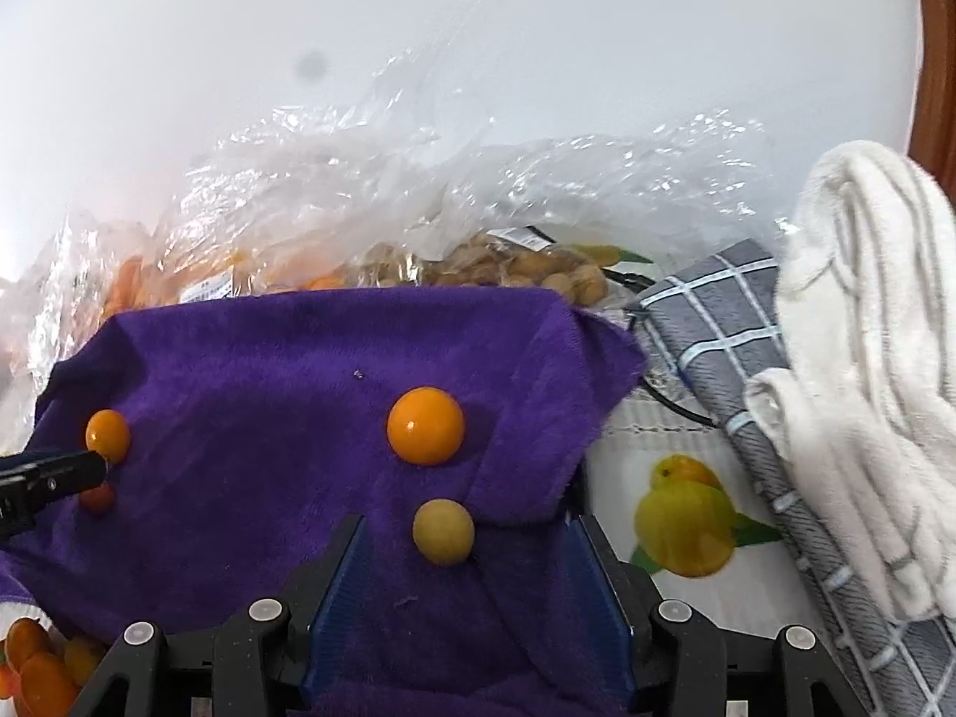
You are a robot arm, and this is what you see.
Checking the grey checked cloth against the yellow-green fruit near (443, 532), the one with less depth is the yellow-green fruit.
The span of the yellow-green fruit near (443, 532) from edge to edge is 24mm.
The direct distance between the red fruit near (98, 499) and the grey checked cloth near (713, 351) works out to 335mm.
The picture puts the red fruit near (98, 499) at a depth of 178mm.
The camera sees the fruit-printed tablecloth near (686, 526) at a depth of 178mm.
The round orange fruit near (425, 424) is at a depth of 186mm.
